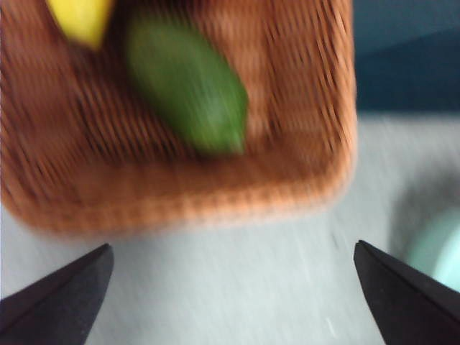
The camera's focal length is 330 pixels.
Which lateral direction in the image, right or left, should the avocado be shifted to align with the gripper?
right
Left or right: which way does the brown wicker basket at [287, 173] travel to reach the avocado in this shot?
left
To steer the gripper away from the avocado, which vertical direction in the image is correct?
down
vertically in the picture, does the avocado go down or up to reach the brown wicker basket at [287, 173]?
down
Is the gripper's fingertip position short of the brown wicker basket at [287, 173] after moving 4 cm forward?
yes
